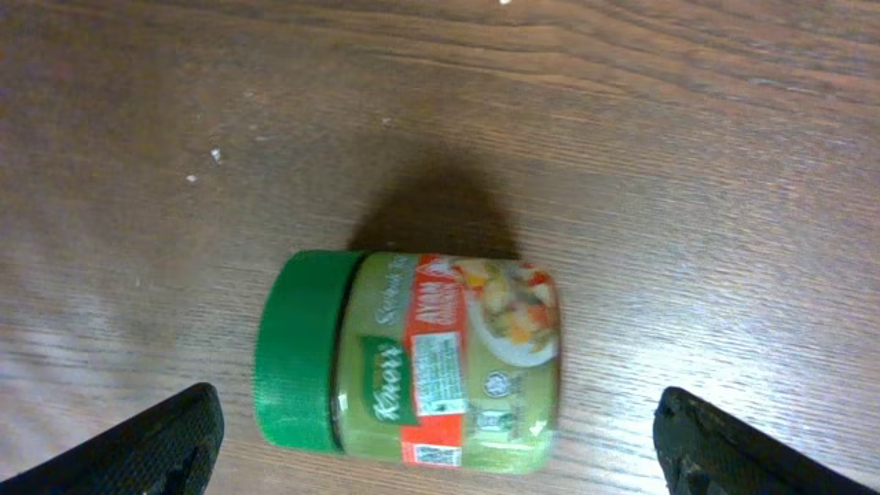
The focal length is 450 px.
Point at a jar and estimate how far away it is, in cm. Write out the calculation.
Pixel: (407, 370)
Opposite edges: (256, 348), (558, 370)
Size in pixels = √((558 − 256)² + (370 − 348)²) = 303 px
Actual size ≈ 8.6 cm
Depth = focal length × actual size / size in pixels = 450 × 8.6 / 303 = 12.8 cm
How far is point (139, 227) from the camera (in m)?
0.18
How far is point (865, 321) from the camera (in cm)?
16.9
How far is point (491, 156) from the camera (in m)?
0.16
